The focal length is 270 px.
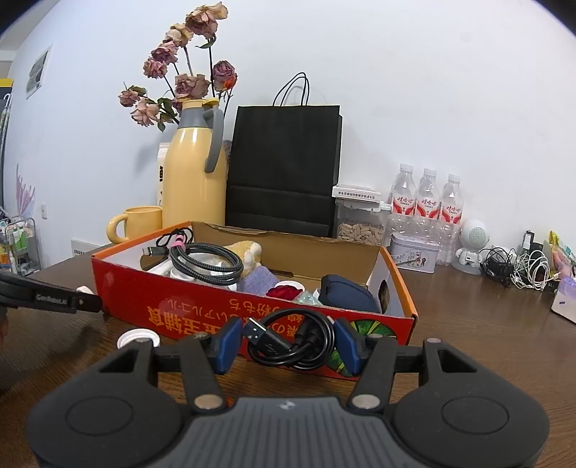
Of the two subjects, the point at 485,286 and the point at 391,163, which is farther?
the point at 391,163

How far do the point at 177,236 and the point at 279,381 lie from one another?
0.681ft

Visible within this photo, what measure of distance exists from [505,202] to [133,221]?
914 mm

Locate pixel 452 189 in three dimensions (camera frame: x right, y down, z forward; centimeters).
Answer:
(39.6, -16.9, 54.3)

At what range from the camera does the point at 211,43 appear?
0.39m

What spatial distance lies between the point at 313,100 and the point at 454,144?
38.1 cm

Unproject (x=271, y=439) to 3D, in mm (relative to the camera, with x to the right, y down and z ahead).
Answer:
(-3, 35, 44)

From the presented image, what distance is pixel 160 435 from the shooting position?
0.04 m

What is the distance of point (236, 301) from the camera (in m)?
0.21

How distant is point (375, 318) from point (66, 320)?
12.98 inches

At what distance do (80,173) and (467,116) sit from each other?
1450mm

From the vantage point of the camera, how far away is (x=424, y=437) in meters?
0.04

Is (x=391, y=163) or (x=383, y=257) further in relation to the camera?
(x=391, y=163)

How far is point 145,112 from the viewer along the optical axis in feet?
1.61

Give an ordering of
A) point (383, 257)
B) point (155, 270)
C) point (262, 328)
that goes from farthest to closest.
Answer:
point (383, 257), point (155, 270), point (262, 328)

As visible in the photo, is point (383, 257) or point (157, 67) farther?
point (157, 67)

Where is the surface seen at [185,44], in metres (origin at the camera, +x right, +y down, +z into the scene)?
(-0.253, -0.529, 0.460)

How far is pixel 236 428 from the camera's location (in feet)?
0.15

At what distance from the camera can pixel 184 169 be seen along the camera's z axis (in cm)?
46.8

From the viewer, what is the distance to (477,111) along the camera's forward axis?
1.601 ft

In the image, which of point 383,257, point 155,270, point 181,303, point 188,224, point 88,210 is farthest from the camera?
point 88,210

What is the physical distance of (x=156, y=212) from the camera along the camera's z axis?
1.701ft

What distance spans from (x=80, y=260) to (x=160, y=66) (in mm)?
503
